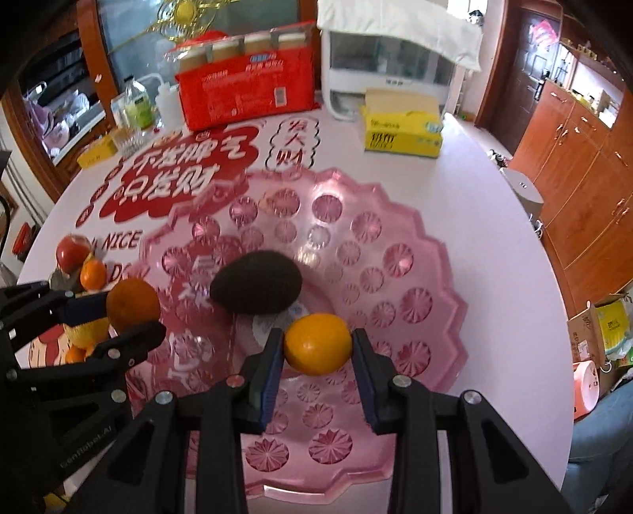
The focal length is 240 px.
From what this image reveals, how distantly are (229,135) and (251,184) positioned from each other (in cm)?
27.6

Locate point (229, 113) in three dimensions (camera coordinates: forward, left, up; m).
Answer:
(0.399, 0.182, 0.330)

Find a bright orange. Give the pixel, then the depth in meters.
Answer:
(318,344), 0.101 meters

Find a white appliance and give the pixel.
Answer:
(391,67)

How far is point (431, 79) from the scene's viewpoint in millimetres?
304

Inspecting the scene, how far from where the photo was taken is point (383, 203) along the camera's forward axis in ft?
0.672

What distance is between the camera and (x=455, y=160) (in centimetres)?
35.4

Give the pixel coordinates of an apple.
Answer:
(71, 253)

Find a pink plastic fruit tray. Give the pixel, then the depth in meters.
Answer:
[427,276], 0.176 meters

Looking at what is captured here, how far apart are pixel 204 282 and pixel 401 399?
0.205 meters

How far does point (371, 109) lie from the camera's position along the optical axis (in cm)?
32.4

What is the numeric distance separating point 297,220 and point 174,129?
0.512m

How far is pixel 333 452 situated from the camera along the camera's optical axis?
12.2 cm

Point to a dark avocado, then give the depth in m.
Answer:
(257, 286), 0.182 m

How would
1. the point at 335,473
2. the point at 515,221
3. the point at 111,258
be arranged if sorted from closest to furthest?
1. the point at 335,473
2. the point at 111,258
3. the point at 515,221

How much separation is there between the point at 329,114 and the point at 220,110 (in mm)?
230

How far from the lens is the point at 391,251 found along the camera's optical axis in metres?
0.203

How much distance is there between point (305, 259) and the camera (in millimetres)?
237

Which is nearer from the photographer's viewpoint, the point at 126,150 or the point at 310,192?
the point at 310,192

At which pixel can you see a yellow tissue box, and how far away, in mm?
[402,126], 313 mm

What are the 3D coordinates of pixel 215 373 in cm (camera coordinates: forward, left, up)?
(19.2, 9.3, -9.2)

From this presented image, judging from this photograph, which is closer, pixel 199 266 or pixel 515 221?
pixel 199 266

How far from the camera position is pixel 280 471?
109 millimetres
